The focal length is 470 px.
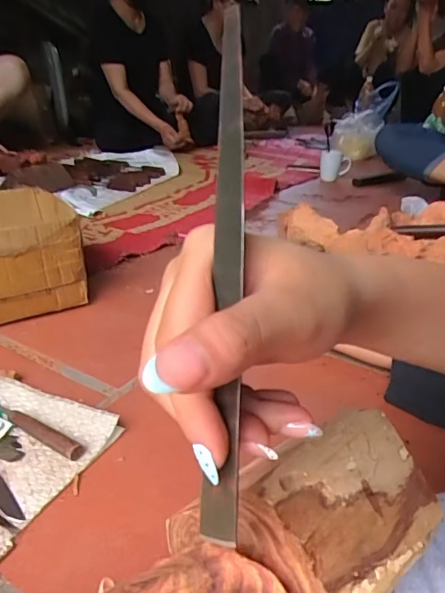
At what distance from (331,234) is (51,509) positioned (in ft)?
2.42

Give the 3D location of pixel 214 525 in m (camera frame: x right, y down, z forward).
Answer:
(-0.003, 0.080, 0.158)

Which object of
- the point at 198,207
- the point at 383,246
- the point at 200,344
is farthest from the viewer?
the point at 198,207

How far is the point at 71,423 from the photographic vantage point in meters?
0.56

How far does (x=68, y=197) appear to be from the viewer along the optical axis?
144.5 cm

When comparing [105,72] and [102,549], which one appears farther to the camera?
[105,72]

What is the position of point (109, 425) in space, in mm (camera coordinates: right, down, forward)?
(-132, 152, 545)

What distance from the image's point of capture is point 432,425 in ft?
1.84

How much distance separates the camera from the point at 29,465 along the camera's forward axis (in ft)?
1.68

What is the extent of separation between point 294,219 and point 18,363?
632mm

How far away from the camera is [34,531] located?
0.44m

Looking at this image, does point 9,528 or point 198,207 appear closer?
point 9,528

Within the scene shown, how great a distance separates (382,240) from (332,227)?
244mm

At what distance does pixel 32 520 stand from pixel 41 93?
217.5cm

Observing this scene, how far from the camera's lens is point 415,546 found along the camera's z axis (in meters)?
0.21

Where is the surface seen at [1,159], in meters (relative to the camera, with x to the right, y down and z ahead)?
(-0.722, -0.444, 1.623)

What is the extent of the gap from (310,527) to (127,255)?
3.032ft

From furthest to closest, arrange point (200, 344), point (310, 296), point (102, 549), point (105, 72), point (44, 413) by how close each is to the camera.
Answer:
point (105, 72) > point (44, 413) > point (102, 549) > point (310, 296) > point (200, 344)

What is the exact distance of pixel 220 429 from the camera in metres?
0.15

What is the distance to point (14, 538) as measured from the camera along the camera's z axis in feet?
1.41

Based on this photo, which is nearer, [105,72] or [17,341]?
[17,341]

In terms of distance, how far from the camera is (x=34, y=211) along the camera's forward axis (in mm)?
949

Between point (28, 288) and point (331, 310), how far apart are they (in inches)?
27.82
